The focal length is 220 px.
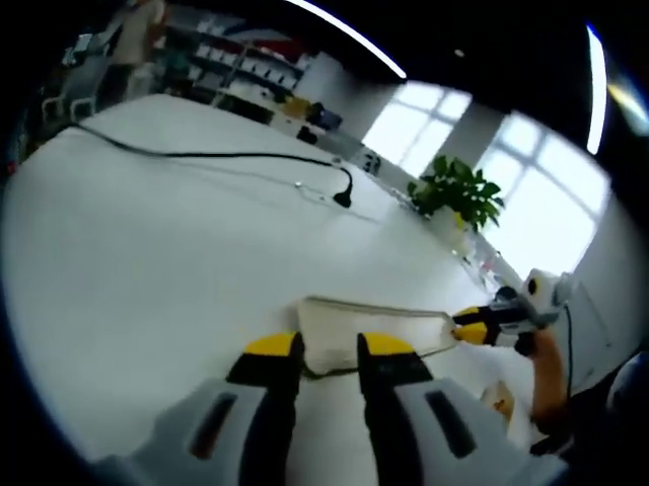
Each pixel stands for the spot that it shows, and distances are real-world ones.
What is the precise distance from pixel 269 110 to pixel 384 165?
2016mm

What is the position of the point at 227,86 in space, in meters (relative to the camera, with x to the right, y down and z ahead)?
(-2.055, -3.085, 3.015)

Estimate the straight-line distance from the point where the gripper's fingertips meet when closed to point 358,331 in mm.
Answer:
45

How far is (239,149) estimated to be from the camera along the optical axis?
0.34 m

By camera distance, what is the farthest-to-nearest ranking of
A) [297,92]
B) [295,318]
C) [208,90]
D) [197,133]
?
[297,92] > [208,90] > [197,133] > [295,318]

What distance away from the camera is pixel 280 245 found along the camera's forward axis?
191 mm

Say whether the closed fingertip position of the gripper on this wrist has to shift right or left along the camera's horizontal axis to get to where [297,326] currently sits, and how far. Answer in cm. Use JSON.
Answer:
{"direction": "left", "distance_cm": 1.9}

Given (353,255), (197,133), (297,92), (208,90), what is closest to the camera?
(353,255)

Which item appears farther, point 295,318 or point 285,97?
point 285,97

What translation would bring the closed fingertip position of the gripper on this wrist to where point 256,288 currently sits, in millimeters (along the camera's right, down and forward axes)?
(-49, -18, 13)

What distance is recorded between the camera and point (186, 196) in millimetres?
162

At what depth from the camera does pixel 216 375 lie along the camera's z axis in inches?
3.00

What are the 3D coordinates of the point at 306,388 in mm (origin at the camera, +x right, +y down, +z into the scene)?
(-13, 82, 97)

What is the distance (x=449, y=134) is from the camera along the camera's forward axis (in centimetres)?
239.5

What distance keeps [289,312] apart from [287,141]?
2.178ft

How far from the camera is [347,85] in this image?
13.019ft

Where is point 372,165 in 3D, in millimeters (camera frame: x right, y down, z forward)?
(668, -1200, 3178)

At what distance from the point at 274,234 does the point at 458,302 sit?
360 millimetres

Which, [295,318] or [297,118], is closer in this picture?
[295,318]

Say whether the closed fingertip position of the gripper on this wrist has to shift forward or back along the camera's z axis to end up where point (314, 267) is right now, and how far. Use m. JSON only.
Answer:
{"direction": "forward", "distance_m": 0.070}

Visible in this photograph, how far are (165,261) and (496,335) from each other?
35.3cm

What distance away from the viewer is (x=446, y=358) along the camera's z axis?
0.602 ft

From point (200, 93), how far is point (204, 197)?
4.50 meters

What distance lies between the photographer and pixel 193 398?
0.05m

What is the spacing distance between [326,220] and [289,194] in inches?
2.53

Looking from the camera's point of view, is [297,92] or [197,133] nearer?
[197,133]

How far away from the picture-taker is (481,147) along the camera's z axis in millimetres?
2021
